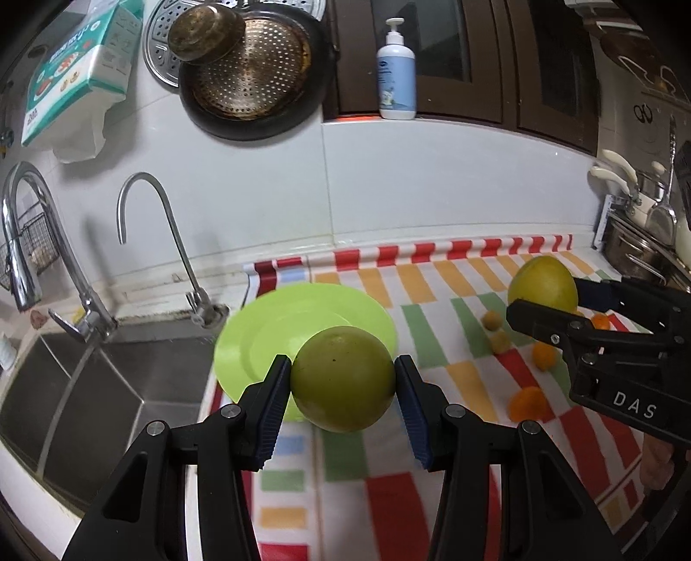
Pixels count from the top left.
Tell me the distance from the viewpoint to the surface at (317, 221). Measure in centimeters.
42.6 cm
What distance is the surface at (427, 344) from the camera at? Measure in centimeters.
30.9 cm
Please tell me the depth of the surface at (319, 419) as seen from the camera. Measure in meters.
0.099 m
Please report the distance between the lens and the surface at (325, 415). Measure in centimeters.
9.6 cm
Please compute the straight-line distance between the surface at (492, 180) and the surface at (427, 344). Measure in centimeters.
33.6 cm
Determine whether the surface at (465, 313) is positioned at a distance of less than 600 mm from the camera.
Yes
